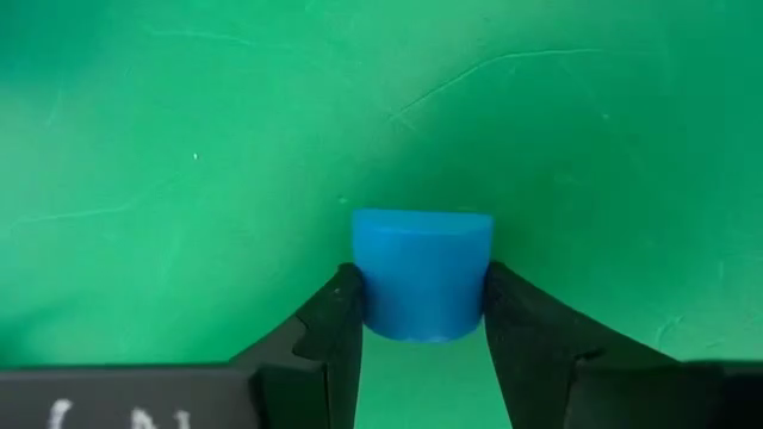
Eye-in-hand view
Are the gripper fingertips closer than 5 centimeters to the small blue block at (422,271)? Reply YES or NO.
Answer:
YES
